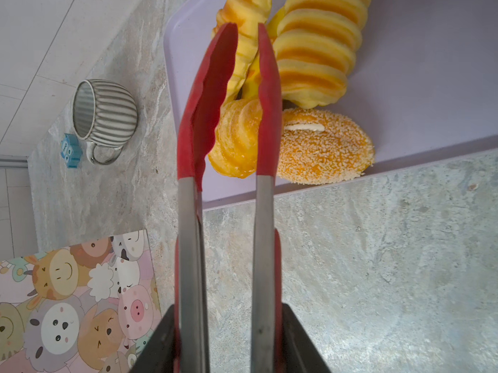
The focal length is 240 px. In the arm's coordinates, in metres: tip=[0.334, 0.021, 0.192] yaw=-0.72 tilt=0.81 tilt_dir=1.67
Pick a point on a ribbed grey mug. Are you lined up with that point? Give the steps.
Ribbed grey mug: pixel (104, 109)
Spot straight below the gripper: (225, 319)
Offset right in the picture ≈ -0.302 m
Offset up in the picture ≈ 0.161 m
Picture right, in the arm's axes = (cos(yaw), sin(yaw)) = (cos(-0.72), sin(-0.72)) = (0.752, -0.659)
Picture up, in the arm's axes = (-sin(yaw), cos(yaw)) = (0.659, 0.752)
Move = offset right × picture right + offset up × picture up = -0.302 × (0.752, -0.659) + 0.161 × (0.659, 0.752) = (-0.121, 0.320) m
New position = tip + move = (0.334, 0.021) + (-0.121, 0.320) = (0.213, 0.341) m
Distance to move = √((-0.121)² + 0.320²) = 0.342 m
Lined up (within 0.02 m)? 0.342 ≥ 0.02, so no
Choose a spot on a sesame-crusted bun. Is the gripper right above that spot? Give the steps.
Sesame-crusted bun: pixel (328, 151)
Spot straight below the gripper: (225, 319)
Offset right in the picture ≈ 0.008 m
Offset up in the picture ≈ 0.076 m
Picture right, in the arm's axes = (cos(yaw), sin(yaw)) = (cos(-0.72), sin(-0.72)) = (0.752, -0.659)
Picture up, in the arm's axes = (-sin(yaw), cos(yaw)) = (0.659, 0.752)
Move = offset right × picture right + offset up × picture up = 0.008 × (0.752, -0.659) + 0.076 × (0.659, 0.752) = (0.056, 0.052) m
New position = tip + move = (0.334, 0.021) + (0.056, 0.052) = (0.390, 0.073) m
Distance to move = √(0.056² + 0.052²) = 0.076 m
Lined up (within 0.02 m)? 0.076 ≥ 0.02, so no
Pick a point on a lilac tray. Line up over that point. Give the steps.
Lilac tray: pixel (467, 79)
Spot straight below the gripper: (225, 319)
Offset right in the picture ≈ 0.095 m
Offset up in the picture ≈ 0.125 m
Picture right, in the arm's axes = (cos(yaw), sin(yaw)) = (cos(-0.72), sin(-0.72)) = (0.752, -0.659)
Picture up, in the arm's axes = (-sin(yaw), cos(yaw)) = (0.659, 0.752)
Move = offset right × picture right + offset up × picture up = 0.095 × (0.752, -0.659) + 0.125 × (0.659, 0.752) = (0.154, 0.031) m
New position = tip + move = (0.334, 0.021) + (0.154, 0.031) = (0.488, 0.052) m
Distance to move = √(0.154² + 0.031²) = 0.157 m
Lined up to begin with (within 0.02 m)? 0.157 ≥ 0.02, so no
